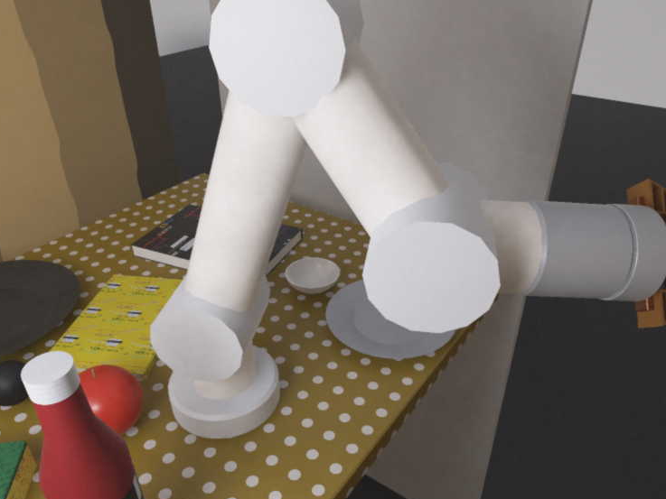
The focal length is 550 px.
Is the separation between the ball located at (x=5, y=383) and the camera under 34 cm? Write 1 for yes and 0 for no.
0
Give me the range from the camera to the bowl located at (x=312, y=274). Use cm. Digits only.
83.0
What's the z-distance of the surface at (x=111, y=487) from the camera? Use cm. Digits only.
37.8
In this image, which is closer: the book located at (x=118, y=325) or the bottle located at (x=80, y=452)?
bottle
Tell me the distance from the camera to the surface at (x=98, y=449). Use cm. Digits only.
37.1
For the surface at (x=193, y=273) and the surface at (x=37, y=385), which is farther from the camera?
surface at (x=193, y=273)
